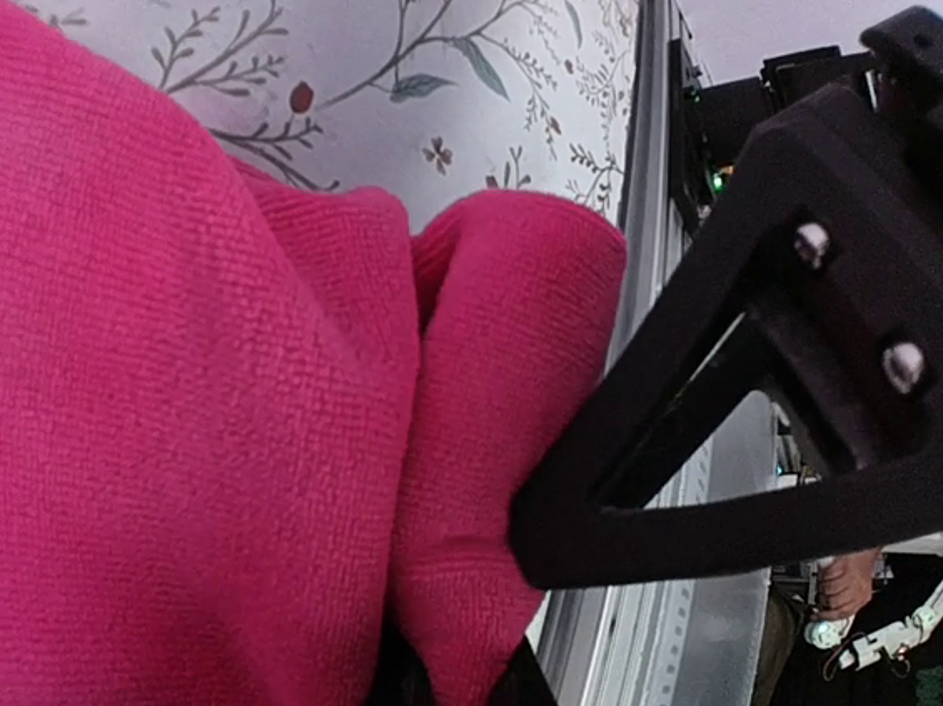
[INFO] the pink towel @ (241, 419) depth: 0.068 metres
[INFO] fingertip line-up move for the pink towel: 0.028 metres left, 0.052 metres up
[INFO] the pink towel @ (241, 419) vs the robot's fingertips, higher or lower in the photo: higher
